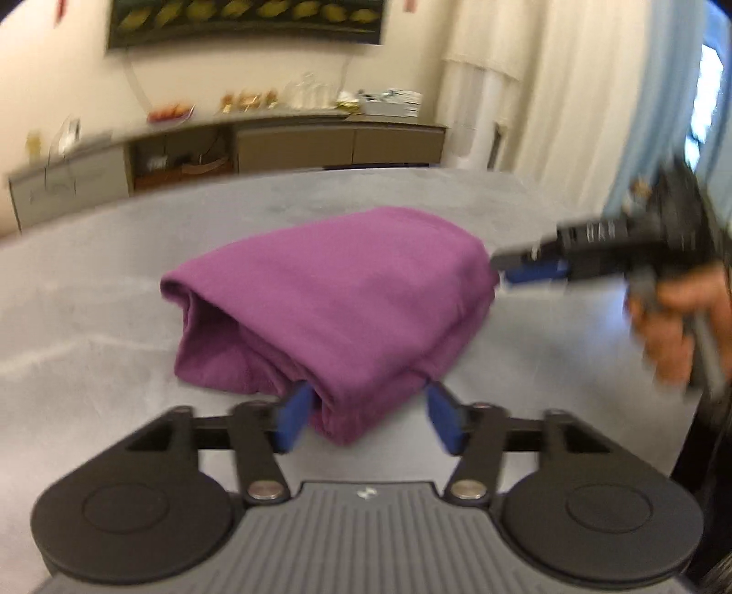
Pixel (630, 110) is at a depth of four feet.
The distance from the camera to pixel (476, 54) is five feet.
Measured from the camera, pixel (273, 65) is five feet away.
